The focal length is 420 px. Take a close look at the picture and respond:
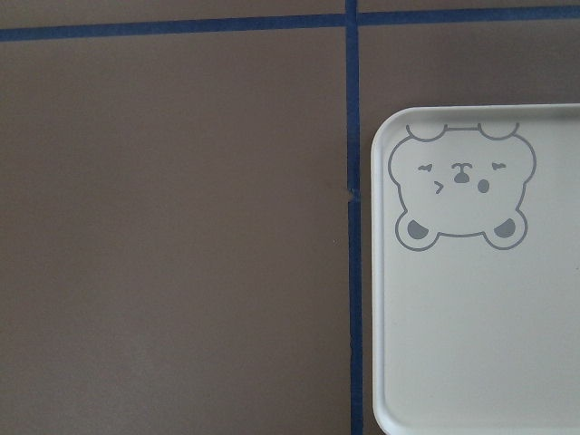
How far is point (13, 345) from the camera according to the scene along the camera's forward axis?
358 millimetres

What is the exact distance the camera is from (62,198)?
13.67 inches

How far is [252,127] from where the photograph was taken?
336mm

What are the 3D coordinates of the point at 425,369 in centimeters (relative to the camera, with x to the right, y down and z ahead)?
(10.8, 12.0, 33.8)

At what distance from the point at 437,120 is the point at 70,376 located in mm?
368

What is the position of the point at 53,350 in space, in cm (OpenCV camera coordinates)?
(-20.1, 11.1, 35.7)

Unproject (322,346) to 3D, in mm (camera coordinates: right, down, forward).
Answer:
(26, 104, 346)

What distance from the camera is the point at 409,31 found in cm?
32.5

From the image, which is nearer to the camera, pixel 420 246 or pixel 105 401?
pixel 420 246

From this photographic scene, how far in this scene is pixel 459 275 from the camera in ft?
1.093

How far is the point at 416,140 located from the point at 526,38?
0.114 metres

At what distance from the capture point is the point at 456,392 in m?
0.338

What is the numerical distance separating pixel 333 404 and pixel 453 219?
0.180 meters

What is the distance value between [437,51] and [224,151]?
0.183 m

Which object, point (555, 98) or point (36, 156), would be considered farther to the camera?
point (36, 156)

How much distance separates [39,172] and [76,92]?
72 millimetres

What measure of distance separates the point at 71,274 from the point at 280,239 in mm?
178

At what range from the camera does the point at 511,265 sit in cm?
33.1

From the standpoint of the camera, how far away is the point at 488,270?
33.2 cm

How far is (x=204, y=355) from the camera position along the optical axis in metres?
0.351

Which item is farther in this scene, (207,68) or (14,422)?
(14,422)
